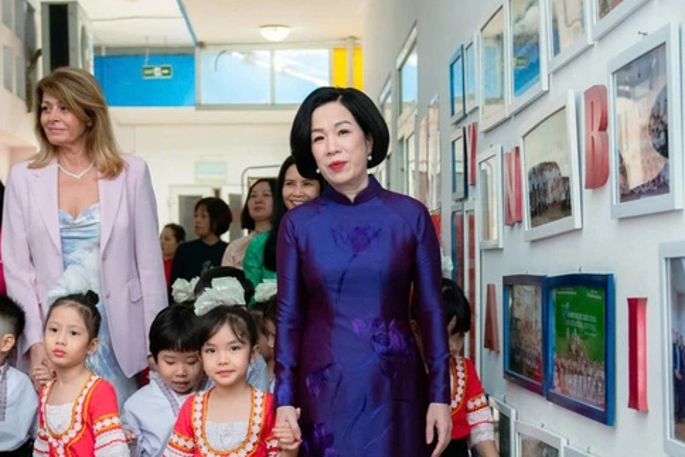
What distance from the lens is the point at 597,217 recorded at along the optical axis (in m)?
2.39

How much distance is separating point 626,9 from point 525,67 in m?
0.87

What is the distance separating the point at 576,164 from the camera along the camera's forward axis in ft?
8.25

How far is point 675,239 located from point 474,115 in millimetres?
1968

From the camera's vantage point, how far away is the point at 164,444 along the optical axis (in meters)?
3.23

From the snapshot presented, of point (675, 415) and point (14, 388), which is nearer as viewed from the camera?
point (675, 415)

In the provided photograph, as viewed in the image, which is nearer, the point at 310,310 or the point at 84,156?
the point at 310,310

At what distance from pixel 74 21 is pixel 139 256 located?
761 cm

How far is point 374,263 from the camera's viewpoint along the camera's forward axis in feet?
9.26

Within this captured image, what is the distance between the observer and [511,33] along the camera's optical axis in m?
3.20

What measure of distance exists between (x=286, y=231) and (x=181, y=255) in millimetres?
3547

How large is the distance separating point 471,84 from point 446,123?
0.71 meters

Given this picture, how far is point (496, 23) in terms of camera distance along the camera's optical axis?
3438 millimetres

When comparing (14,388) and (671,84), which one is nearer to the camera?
(671,84)

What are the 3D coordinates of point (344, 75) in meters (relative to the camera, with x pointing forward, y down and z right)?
(12.11, -1.58, 0.01)

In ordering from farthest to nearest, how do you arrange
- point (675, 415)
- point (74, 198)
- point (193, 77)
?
point (193, 77) > point (74, 198) > point (675, 415)

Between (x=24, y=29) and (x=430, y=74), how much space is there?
6.08 m

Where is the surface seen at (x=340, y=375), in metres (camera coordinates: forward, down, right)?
(2.81, 0.36, -0.01)

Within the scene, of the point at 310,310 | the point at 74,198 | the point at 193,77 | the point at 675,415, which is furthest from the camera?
the point at 193,77

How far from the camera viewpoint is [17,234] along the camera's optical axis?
3525 mm

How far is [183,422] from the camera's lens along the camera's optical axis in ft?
9.95

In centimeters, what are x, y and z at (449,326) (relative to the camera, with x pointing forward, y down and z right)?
(306, 26, 28)

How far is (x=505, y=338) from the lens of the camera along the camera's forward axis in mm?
3306
